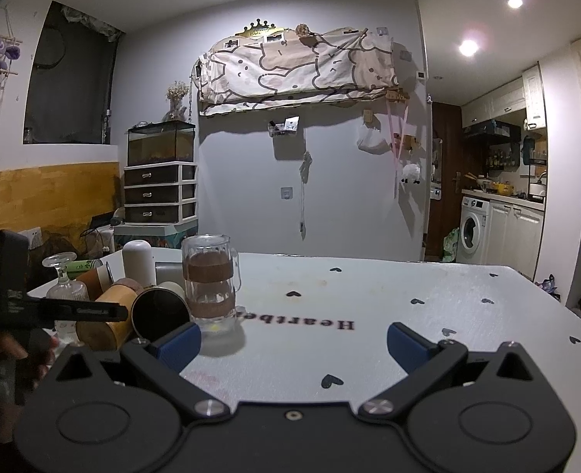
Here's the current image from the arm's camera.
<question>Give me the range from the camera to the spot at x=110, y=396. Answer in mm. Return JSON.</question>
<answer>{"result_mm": 50}</answer>
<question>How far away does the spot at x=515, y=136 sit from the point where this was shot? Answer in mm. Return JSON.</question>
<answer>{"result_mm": 2171}</answer>
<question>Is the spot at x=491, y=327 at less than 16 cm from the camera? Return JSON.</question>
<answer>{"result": false}</answer>
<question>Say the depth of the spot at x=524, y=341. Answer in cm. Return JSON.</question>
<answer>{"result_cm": 31.0}</answer>
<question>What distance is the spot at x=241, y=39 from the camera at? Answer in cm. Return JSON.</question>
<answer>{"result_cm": 122.4}</answer>
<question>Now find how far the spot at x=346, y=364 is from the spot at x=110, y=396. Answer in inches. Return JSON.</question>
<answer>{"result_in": 12.5}</answer>
